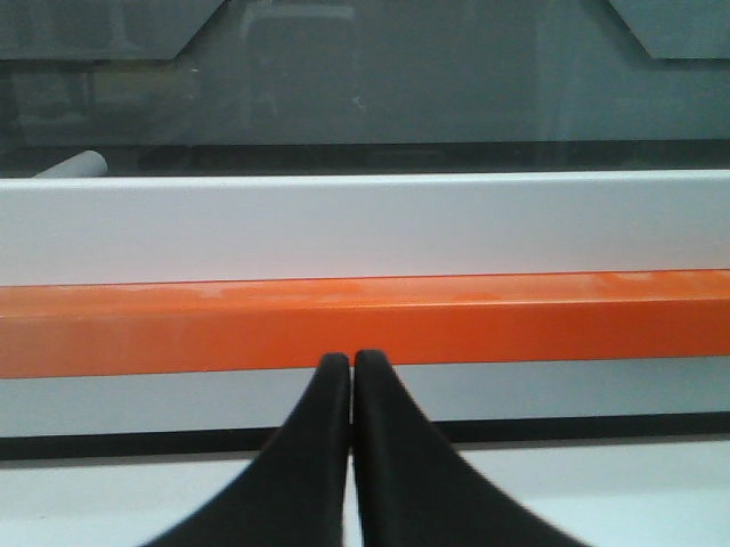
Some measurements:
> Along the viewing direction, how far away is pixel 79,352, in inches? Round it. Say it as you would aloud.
seven inches
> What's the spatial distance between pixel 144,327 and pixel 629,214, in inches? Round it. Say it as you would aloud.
seven inches
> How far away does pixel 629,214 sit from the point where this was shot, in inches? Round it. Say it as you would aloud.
eight inches
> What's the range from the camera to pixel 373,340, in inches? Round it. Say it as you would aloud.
seven inches
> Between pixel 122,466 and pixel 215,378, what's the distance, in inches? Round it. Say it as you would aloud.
two inches
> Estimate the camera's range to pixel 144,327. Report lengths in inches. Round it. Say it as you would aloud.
seven inches
